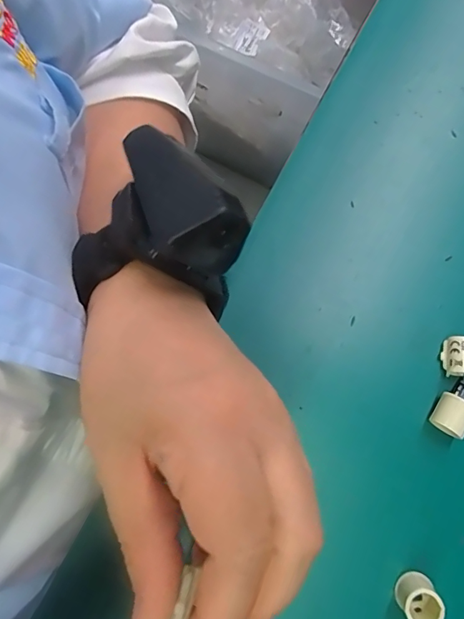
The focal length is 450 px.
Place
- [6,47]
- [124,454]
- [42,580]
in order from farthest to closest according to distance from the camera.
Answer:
1. [42,580]
2. [6,47]
3. [124,454]

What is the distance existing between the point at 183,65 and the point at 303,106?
472mm

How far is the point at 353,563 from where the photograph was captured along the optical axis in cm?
24.7

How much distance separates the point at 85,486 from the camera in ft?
0.856

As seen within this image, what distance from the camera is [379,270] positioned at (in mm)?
278

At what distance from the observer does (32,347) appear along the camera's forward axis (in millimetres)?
159

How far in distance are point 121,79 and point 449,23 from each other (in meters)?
0.257

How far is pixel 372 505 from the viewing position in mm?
254

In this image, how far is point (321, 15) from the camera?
696 millimetres

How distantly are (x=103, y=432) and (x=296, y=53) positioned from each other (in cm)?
81.1

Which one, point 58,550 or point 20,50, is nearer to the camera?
point 20,50

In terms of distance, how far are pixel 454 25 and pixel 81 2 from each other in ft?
0.903

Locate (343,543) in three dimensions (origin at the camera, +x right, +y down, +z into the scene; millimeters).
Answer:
(63, 131, 251)

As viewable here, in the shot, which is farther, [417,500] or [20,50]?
[417,500]

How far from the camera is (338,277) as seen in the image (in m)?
0.277

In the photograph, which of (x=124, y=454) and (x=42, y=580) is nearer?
(x=124, y=454)

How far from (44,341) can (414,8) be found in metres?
0.366

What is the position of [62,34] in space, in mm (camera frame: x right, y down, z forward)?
(-77, -126, 208)

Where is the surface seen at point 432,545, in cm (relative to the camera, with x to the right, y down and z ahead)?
(11.0, 12.8, 24.0)

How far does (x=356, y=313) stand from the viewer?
0.272 m

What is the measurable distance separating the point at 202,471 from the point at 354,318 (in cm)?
17.3

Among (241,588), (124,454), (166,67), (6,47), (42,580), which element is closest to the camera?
(241,588)

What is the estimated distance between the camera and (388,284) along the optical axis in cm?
27.6
